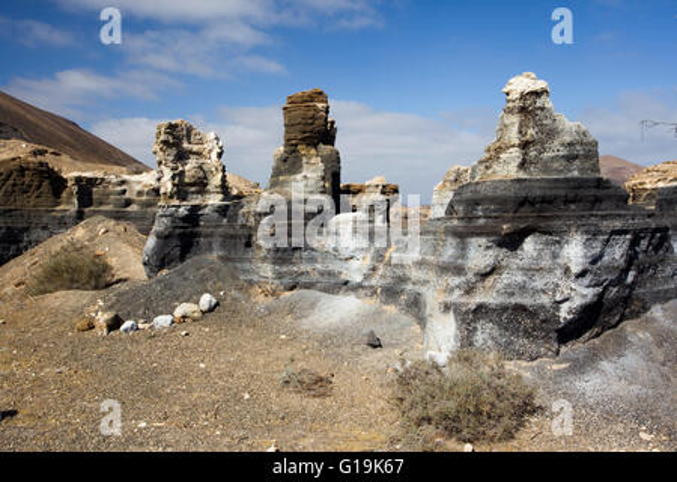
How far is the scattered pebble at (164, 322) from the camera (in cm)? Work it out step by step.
Endpoints: (151, 322), (173, 320)
Physical size ≈ 31.5 cm
Size in pixels = sqrt((173 - 151)^2 + (322 - 320)^2) = 22 px
Focal length ≈ 480 px
Distance = focal length * physical size / size in pixels = 480 * 31.5 / 22 = 687.3 cm
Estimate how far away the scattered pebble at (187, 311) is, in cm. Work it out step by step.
Endpoints: (172, 313), (202, 313)
Physical size ≈ 43.1 cm
Size in pixels = 202 - 172 = 30 px
Distance = focal length * physical size / size in pixels = 480 * 43.1 / 30 = 689.6 cm
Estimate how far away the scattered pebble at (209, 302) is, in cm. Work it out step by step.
Endpoints: (207, 292), (207, 312)
Physical size ≈ 29.9 cm
Size in pixels = 312 - 292 = 20 px
Distance = focal length * physical size / size in pixels = 480 * 29.9 / 20 = 717.6 cm
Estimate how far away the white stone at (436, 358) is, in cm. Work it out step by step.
Endpoints: (425, 355), (448, 361)
Physical size ≈ 21.3 cm
Size in pixels = sqrt((448 - 425)^2 + (361 - 355)^2) = 24 px
Distance = focal length * physical size / size in pixels = 480 * 21.3 / 24 = 426.0 cm
